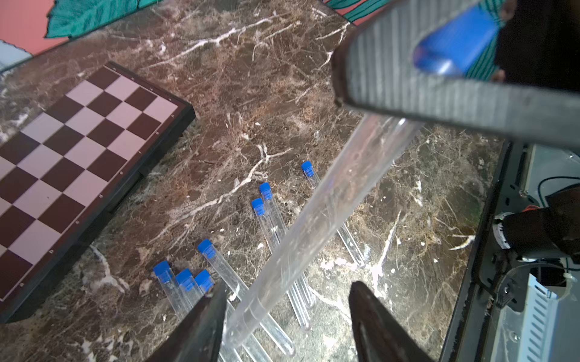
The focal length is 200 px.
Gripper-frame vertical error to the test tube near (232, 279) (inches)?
5.1 in down
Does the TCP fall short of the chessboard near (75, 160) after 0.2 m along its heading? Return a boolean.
False
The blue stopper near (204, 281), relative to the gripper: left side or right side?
Left
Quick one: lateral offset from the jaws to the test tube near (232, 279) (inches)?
2.5 in left
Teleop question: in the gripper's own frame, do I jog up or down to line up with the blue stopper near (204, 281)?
Down
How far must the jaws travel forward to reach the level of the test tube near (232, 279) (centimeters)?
10.3 cm
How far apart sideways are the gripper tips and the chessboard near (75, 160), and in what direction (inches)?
10.0 in left
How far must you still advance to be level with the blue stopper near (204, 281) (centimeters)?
9.6 cm
